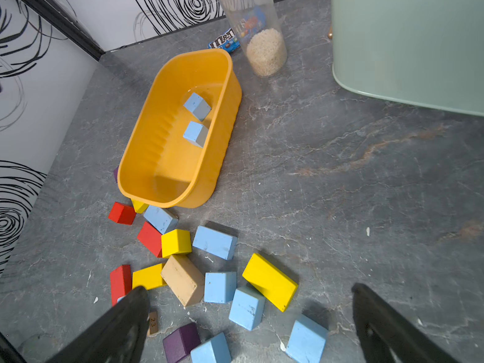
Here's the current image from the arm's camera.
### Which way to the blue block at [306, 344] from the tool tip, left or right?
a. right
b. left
a

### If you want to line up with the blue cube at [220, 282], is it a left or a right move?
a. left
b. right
a

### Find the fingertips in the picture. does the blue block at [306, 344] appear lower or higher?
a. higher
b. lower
b

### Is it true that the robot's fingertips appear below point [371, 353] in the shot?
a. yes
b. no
b

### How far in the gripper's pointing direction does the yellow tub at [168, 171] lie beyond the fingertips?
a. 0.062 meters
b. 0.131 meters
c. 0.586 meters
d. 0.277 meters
d

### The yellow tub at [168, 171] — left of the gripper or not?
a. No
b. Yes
b

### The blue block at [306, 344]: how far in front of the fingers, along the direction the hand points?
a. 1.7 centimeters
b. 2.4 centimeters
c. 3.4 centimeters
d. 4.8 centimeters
d

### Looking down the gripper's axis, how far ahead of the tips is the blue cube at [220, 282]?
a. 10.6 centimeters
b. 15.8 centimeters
a

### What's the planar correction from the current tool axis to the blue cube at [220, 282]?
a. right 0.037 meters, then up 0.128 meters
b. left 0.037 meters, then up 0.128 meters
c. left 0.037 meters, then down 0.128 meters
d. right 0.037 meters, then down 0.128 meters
c

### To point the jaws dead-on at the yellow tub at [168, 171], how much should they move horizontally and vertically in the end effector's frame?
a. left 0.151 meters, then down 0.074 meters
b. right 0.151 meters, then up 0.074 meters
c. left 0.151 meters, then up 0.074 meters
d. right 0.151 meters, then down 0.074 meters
a

